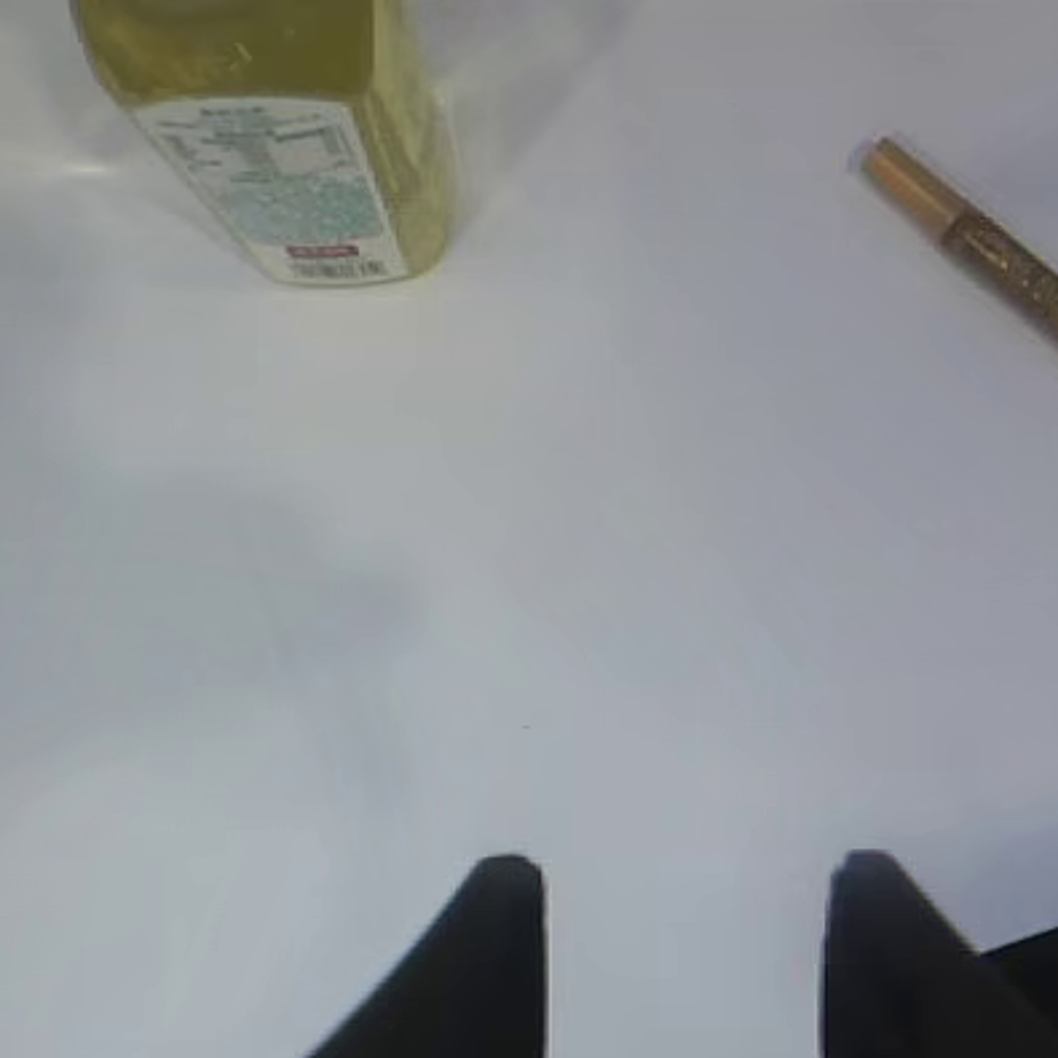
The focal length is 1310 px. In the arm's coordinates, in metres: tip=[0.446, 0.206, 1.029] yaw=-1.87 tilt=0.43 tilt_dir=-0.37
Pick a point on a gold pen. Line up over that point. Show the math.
Gold pen: pixel (960, 229)
Spot straight below the gripper: (641, 762)
Gap right in the image ≈ 0.091 m
Gap up in the image ≈ 0.156 m
Image right, in the arm's axes = (cos(yaw), sin(yaw)) = (cos(-1.87), sin(-1.87)) = (-0.295, -0.956)
Image up, in the arm's axes = (-sin(yaw), cos(yaw)) = (0.956, -0.295)
Move = gap right × image right + gap up × image up = 0.091 × (-0.295, -0.956) + 0.156 × (0.956, -0.295) = (0.122, -0.133) m
Target = tip + move = (0.446, 0.206) + (0.122, -0.133) = (0.568, 0.073) m
Length of the move = √(0.122² + (-0.133)²) = 0.180 m
Lined up already (within 0.02 m)? 0.180 ≥ 0.02, so no
